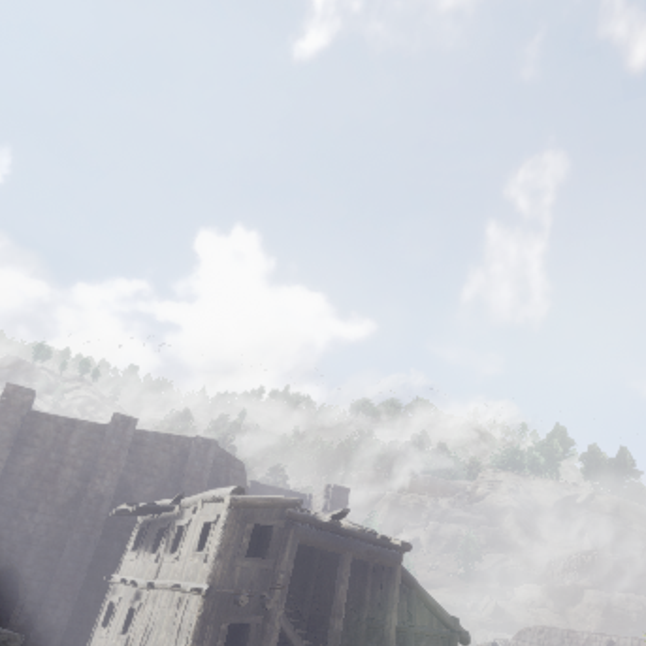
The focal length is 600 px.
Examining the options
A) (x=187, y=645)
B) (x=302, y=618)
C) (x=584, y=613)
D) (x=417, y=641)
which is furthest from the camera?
(x=584, y=613)

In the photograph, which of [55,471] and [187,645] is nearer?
[187,645]

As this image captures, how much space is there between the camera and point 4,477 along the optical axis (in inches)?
1238

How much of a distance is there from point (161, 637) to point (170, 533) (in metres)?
3.93

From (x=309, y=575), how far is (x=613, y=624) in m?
67.5

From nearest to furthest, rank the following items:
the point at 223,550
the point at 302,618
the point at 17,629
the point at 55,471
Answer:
the point at 223,550
the point at 302,618
the point at 17,629
the point at 55,471

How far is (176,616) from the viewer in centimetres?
1885

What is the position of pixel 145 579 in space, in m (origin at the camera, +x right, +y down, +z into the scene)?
(-6.05, 9.37, 22.71)

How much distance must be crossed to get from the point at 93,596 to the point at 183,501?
1192 cm

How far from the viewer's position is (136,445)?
1328 inches

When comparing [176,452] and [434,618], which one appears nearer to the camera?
[434,618]

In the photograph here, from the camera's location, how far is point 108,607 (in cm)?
2444

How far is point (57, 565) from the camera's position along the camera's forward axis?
30.7 m

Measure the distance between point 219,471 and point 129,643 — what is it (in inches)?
536

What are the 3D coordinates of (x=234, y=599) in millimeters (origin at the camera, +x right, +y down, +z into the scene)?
(-2411, 8336, 18278)

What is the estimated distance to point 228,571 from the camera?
61.0 feet

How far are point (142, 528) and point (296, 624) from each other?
7823mm

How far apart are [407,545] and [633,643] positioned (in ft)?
95.5

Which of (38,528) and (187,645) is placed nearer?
(187,645)

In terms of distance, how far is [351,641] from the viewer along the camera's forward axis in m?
22.0

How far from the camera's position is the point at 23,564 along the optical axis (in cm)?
3038

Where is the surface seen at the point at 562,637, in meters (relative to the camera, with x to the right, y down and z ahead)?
(17.64, 23.32, 41.10)

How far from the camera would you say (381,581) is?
23411 millimetres
